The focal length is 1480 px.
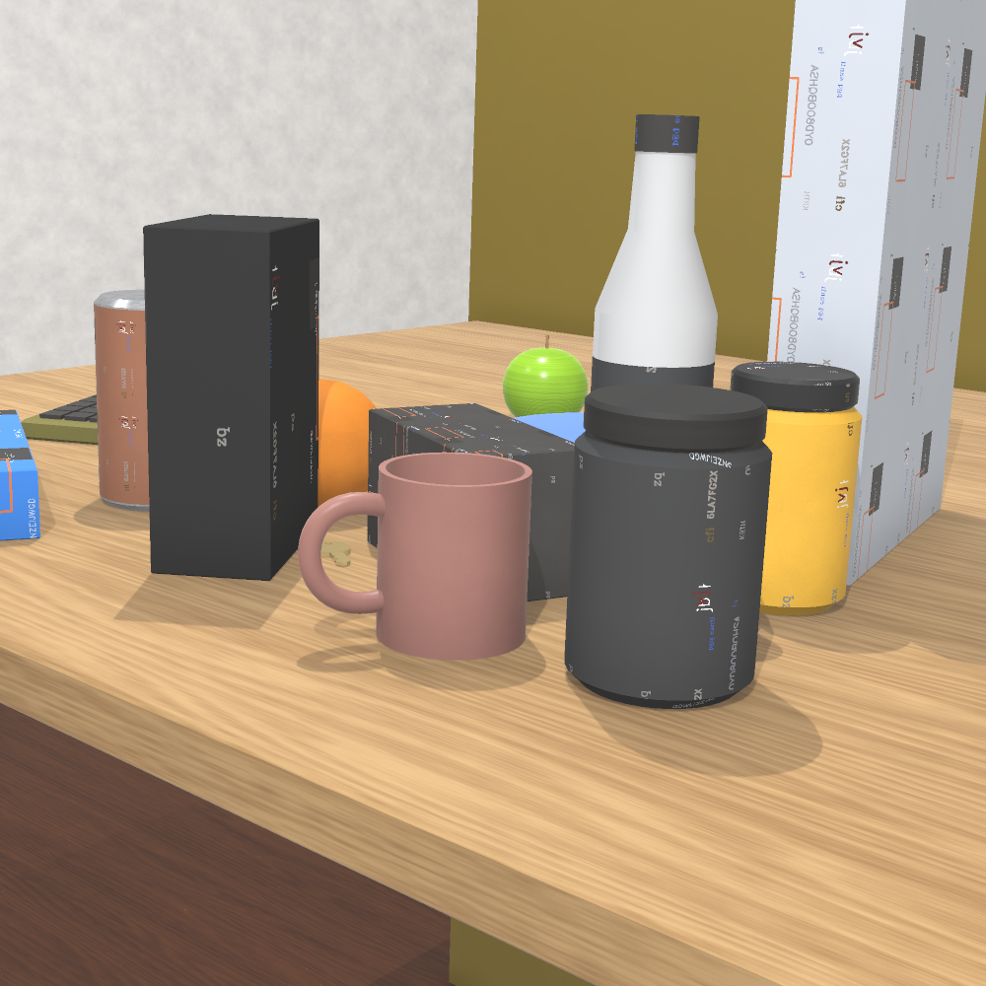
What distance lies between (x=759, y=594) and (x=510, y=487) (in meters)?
0.11

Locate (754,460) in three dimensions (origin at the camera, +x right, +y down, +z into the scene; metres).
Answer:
(0.101, -0.012, 0.575)

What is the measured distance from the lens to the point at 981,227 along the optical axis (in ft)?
4.44

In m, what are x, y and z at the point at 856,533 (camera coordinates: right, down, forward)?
(0.185, 0.021, 0.757)

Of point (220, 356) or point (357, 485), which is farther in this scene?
point (357, 485)

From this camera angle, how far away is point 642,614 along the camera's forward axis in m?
0.58

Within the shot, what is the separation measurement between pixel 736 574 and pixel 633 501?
0.168ft

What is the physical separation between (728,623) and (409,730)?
0.13 metres

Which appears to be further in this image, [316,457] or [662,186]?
[316,457]

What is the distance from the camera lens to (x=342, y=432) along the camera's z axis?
837mm

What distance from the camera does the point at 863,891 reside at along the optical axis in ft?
1.48

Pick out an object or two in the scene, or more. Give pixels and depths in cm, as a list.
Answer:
- mug (437, 554): 62.6 cm
- key (336, 552): 78.2 cm

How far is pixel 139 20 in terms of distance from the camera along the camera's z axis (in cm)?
410.3

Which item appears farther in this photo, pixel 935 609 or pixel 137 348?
pixel 137 348

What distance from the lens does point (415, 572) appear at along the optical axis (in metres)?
0.63

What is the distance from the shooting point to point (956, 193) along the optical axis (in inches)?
33.17

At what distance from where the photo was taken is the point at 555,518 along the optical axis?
0.71 meters

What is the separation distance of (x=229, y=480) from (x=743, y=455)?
27.4 cm
